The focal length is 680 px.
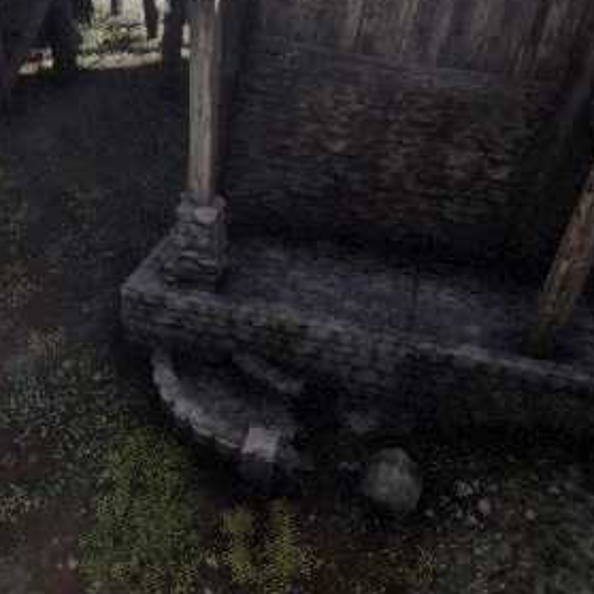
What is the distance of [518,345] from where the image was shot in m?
9.32

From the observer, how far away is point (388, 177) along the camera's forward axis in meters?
10.5

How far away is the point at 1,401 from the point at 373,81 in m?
6.83

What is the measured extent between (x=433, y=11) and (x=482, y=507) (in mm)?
6574

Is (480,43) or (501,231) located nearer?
(480,43)

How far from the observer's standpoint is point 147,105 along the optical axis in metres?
15.0

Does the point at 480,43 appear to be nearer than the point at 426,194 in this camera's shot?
Yes

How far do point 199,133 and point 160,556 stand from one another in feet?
16.6

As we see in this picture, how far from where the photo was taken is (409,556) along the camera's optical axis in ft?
26.7

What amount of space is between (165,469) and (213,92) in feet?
15.3

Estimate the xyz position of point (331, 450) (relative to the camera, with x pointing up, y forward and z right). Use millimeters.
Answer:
(-2059, 9203, 464)

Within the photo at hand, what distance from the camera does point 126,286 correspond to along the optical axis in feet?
31.0

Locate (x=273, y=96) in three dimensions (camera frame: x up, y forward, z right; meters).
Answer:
(2.98, 10.10, -0.34)

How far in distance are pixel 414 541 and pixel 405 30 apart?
22.0 ft

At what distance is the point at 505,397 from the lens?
8904 millimetres

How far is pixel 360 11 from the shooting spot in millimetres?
9197

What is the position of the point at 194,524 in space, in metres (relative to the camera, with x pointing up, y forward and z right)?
(-2.76, 8.30, -1.24)

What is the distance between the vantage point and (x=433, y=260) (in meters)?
11.1

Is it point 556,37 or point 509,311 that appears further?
point 509,311

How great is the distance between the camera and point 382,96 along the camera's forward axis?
9.80 m

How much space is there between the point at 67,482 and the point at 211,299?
9.74 feet

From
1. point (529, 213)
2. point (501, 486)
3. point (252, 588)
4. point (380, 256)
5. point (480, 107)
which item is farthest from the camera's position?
point (380, 256)

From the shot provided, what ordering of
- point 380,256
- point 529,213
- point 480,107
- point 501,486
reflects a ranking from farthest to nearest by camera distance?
point 380,256, point 529,213, point 480,107, point 501,486
